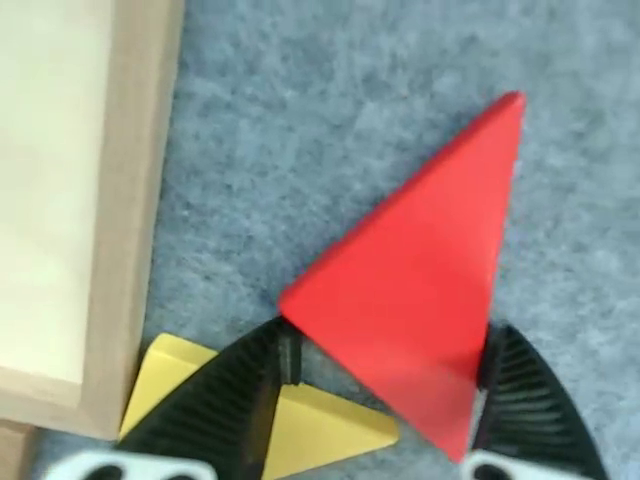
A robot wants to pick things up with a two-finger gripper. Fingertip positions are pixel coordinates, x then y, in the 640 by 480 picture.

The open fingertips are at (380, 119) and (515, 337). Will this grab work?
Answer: Yes

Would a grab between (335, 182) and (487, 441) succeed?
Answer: Yes

